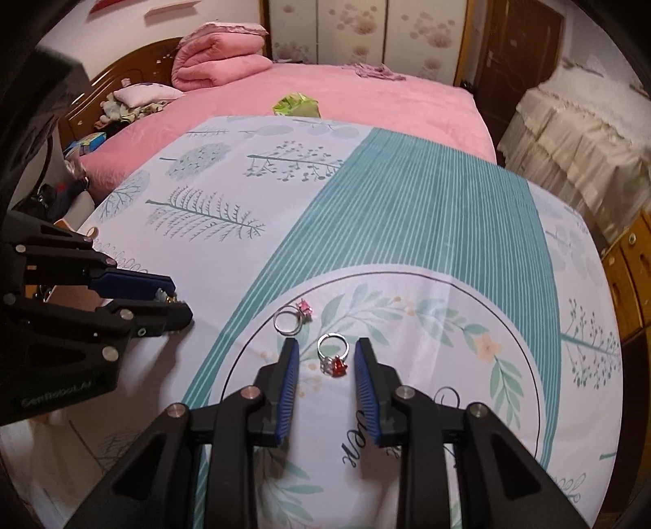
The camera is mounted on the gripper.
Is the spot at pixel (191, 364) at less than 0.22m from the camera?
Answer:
Yes
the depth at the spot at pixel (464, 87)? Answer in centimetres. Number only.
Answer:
163.2
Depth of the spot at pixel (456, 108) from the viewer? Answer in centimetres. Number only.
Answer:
78.0
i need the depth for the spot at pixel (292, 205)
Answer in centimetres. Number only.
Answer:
19.4
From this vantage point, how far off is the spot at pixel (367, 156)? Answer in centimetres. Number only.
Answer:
24.2
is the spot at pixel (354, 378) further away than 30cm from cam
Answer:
No
